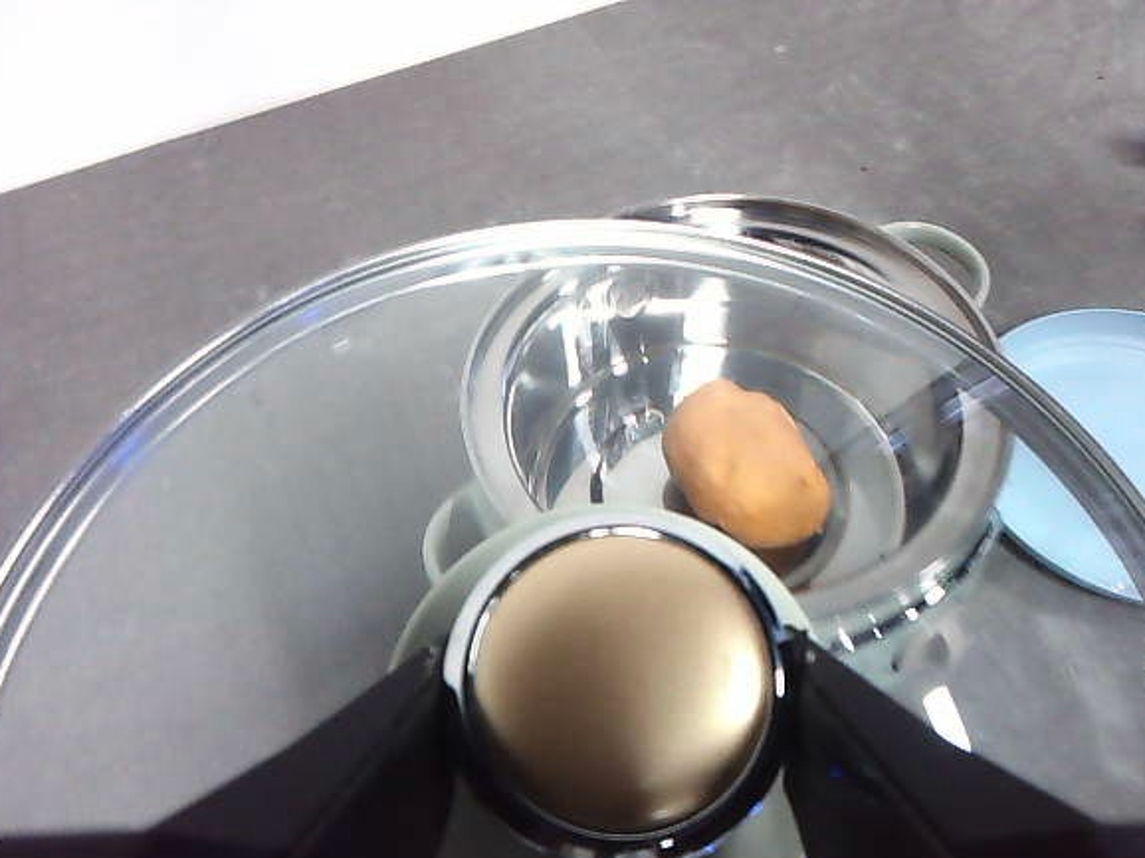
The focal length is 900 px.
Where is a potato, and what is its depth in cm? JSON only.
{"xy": [747, 474], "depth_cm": 42.2}
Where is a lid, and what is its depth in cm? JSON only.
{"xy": [218, 579], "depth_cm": 49.8}
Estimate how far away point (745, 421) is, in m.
0.43
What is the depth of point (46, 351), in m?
0.60
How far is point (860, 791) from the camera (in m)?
0.09
